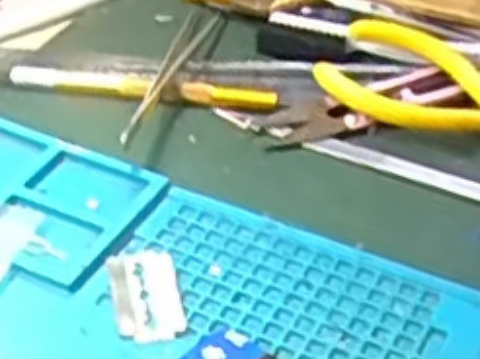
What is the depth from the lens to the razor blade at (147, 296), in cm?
39.1
